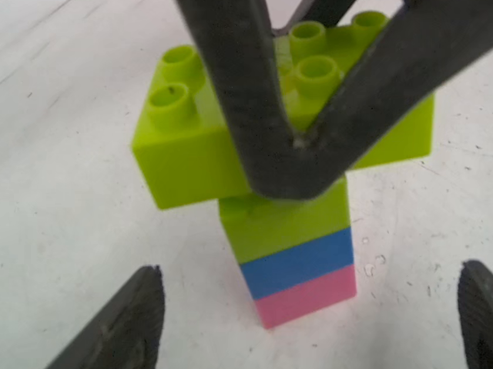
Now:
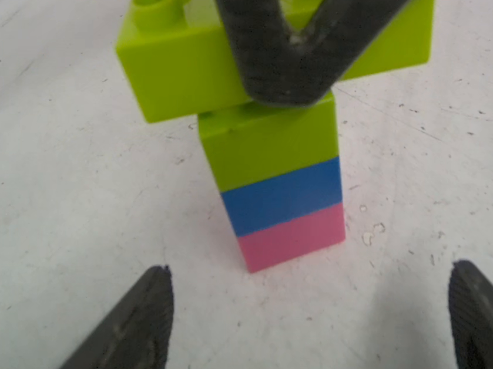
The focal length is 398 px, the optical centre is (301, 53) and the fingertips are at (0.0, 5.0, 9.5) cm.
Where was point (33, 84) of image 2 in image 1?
[62, 117]
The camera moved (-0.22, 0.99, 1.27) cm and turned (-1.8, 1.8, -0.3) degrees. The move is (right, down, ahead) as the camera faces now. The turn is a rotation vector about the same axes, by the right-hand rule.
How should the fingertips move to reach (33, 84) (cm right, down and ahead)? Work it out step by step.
In image 1: (62, 117)
Lens distortion: small, but non-square pixels can throw off triangulation
Depth ≈ 19.1 cm
Right of the camera ≈ -13.0 cm
Down from the camera ≈ 1.4 cm
Offset = (right, down, depth) - fingertips = (-13.0, 1.4, 19.1) - (0.0, 5.0, 9.5) = (-13.0, -3.6, 9.6) cm
Would the fingertips close on that exact spot? no
